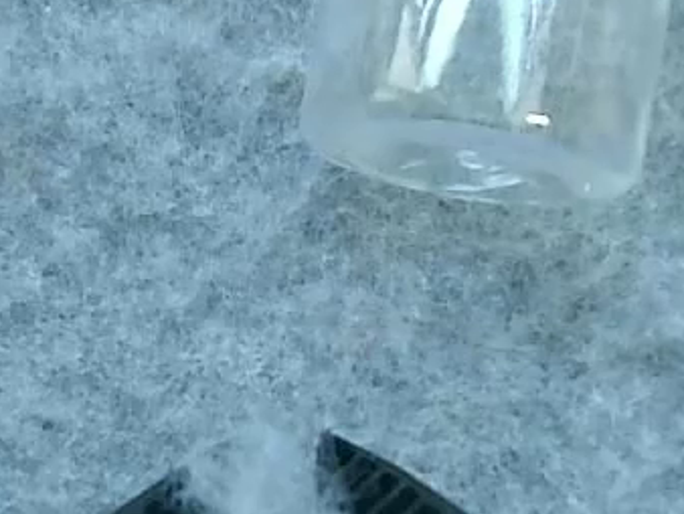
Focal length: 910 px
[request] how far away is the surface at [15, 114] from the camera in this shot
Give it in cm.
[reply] 14 cm
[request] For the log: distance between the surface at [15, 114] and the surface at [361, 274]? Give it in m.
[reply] 0.06 m
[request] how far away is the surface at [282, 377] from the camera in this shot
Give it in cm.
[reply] 13 cm
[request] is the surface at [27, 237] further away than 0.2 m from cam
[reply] nope
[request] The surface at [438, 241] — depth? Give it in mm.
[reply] 134 mm
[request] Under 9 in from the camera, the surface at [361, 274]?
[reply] yep
